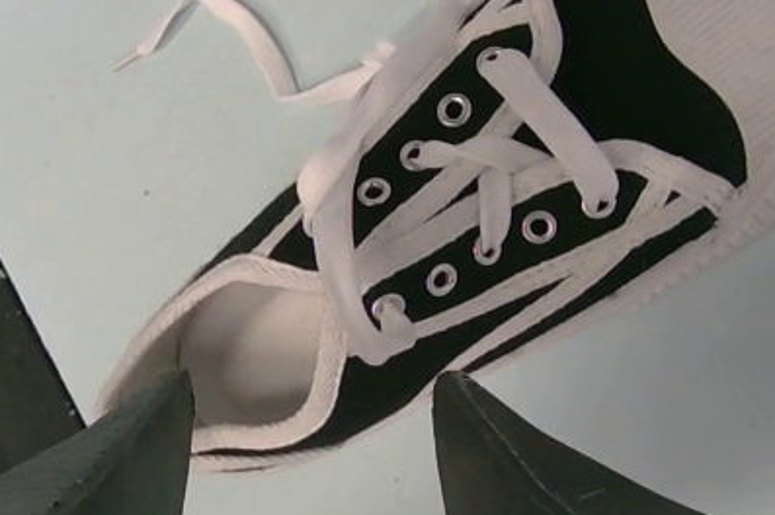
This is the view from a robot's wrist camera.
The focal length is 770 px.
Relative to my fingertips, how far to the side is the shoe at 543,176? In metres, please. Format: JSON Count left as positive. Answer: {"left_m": -0.059}
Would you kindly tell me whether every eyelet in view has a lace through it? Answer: No, some of the eyelets are empty.
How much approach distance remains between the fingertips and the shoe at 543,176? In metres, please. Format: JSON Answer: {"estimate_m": 0.064}
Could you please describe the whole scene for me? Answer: A black and white lace-up shoe lies on a pale, light-coloured surface, with its opening towards the lower left. Its white laces are only partly threaded, and one loose end trails across the surface. Two dark gripper fingers reach in from the bottom edge of the photo.
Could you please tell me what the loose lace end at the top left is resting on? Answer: The pale, flat surface
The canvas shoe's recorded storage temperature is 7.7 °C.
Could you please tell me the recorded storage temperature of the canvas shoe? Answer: The recorded storage temperature of the canvas shoe is 7.7 °C.
